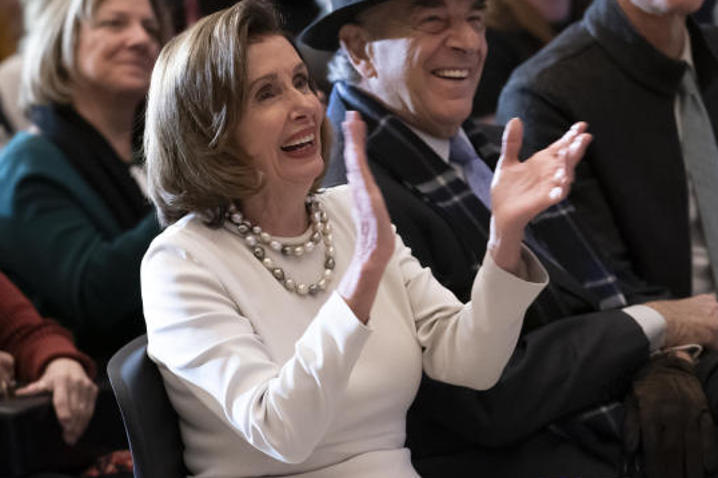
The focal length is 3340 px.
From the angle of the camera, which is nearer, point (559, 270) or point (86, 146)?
point (559, 270)

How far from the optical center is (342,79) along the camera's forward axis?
6.19m

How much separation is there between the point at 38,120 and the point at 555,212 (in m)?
1.90

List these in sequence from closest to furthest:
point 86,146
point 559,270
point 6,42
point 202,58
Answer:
point 202,58 < point 559,270 < point 86,146 < point 6,42

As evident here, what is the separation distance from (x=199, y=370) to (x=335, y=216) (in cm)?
69

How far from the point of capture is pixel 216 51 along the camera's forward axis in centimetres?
491

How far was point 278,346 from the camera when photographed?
4856 mm

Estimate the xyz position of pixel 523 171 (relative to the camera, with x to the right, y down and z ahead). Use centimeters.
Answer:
(24, -10, 483)

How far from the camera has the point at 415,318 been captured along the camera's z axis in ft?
17.0

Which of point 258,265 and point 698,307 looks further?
point 698,307

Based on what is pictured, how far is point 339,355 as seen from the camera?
14.5ft

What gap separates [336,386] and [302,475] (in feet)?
1.53

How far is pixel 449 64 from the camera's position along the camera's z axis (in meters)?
5.89

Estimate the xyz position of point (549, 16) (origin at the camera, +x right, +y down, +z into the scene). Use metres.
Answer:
(0.57, -0.66, 9.93)

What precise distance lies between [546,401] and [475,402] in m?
0.14

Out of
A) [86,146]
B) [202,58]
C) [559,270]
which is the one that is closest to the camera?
[202,58]

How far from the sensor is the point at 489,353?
196 inches

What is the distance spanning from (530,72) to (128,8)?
1.55 m

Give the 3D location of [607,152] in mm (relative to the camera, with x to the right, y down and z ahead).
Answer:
(480, -166, 6427)

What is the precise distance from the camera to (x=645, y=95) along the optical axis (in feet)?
21.7

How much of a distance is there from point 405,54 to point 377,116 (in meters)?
0.12

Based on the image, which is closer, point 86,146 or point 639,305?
point 639,305

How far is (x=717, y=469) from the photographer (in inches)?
220
